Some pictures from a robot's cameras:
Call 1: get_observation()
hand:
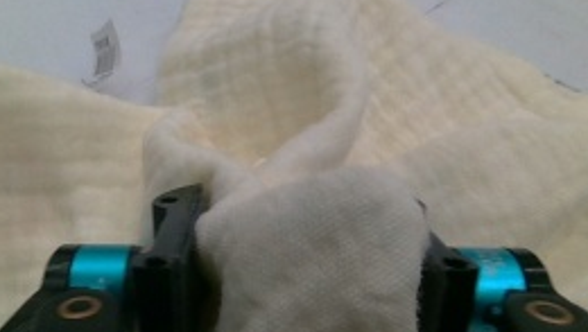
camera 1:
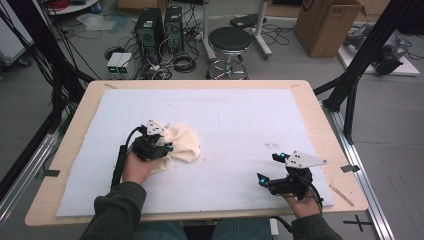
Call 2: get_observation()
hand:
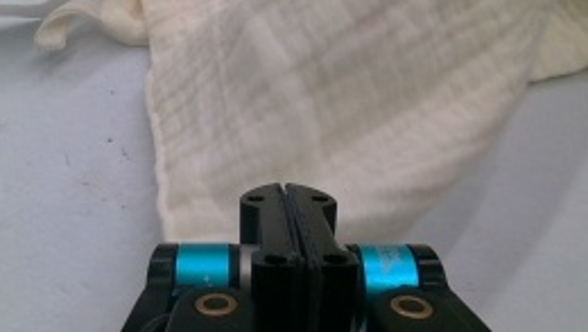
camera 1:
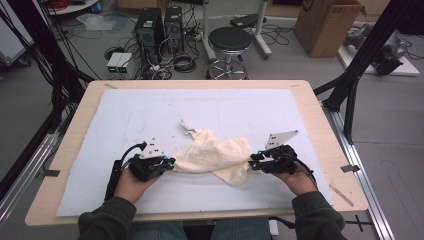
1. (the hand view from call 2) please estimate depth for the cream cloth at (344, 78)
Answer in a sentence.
The range from the camera to the cream cloth at (344, 78) is 0.159 metres.
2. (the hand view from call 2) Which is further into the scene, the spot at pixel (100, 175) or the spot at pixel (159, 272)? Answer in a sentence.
Between the spot at pixel (159, 272) and the spot at pixel (100, 175), the one that lies farther from the camera is the spot at pixel (100, 175).
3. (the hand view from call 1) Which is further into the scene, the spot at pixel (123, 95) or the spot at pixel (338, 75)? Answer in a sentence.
Out of the spot at pixel (123, 95) and the spot at pixel (338, 75), the one further from the camera is the spot at pixel (123, 95).
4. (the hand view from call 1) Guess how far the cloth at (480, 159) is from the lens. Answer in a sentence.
Looking through the camera, the cloth at (480, 159) is about 0.113 metres away.
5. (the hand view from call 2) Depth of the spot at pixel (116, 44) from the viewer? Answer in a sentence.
Measured from the camera, the spot at pixel (116, 44) is 0.206 metres away.
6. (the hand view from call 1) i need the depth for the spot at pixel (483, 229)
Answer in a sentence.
Seen from the camera, the spot at pixel (483, 229) lies at a depth of 0.107 metres.
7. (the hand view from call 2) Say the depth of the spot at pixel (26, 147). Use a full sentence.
The distance between the camera and the spot at pixel (26, 147) comes out to 0.169 metres.
